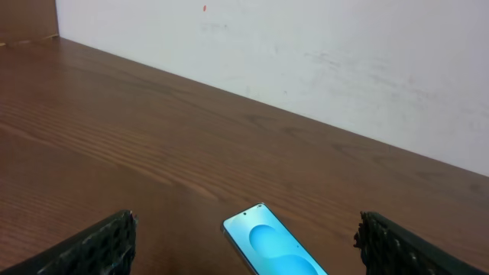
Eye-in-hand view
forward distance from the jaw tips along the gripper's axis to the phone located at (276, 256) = 111 millimetres
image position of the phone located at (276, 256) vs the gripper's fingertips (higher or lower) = lower
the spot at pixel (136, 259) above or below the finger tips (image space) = below
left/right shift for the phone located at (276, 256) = right by 32 millimetres
